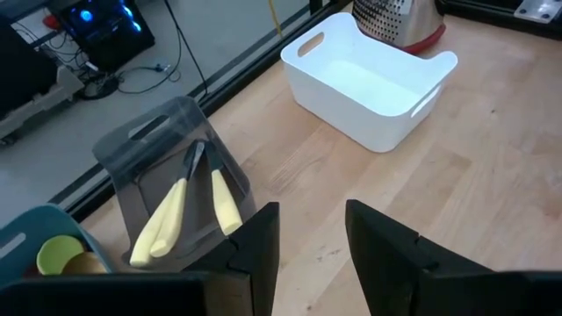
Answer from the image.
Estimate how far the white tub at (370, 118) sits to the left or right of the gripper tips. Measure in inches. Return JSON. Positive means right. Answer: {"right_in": 3.5}
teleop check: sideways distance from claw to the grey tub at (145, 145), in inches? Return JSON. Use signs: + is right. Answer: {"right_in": -7.9}
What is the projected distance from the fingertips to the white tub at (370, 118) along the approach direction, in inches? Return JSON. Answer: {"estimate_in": 8.8}
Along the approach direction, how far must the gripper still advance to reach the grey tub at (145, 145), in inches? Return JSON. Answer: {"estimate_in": 10.8}
